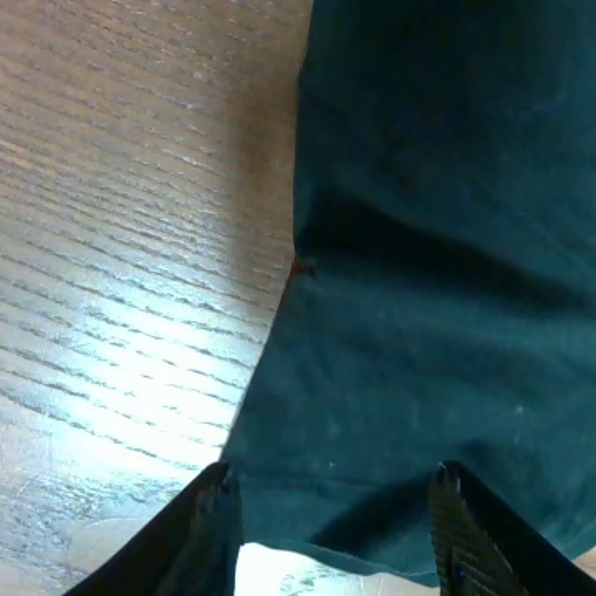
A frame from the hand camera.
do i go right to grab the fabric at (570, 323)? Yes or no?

yes

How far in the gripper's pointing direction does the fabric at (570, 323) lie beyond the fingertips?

3.4 in

